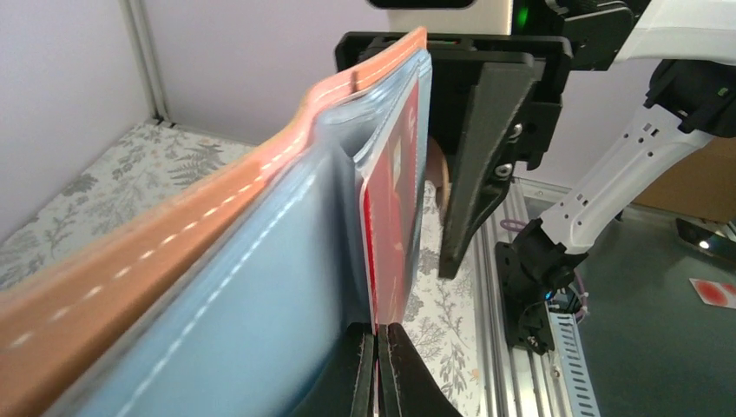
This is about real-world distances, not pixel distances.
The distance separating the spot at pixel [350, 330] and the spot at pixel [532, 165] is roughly 143 millimetres.
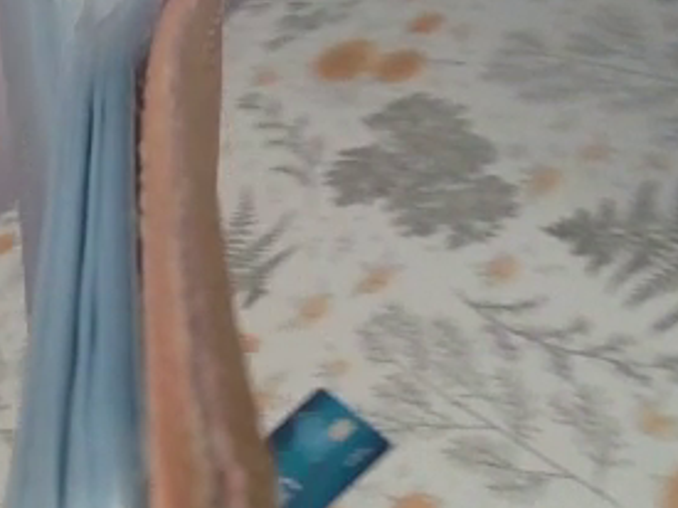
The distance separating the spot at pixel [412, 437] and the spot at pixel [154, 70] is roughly 428 millimetres.
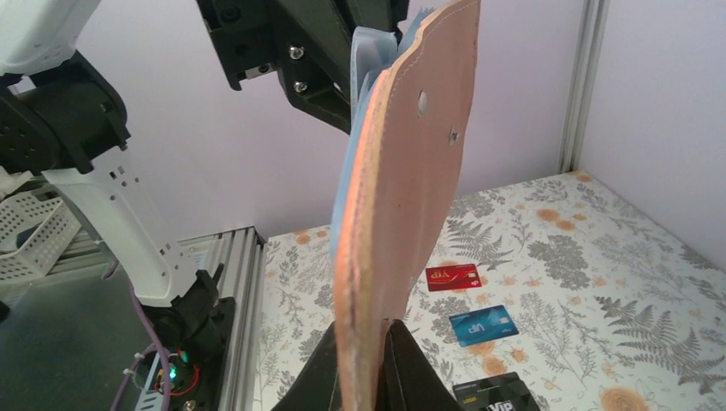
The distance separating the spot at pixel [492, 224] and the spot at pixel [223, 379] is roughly 528 millimetres.
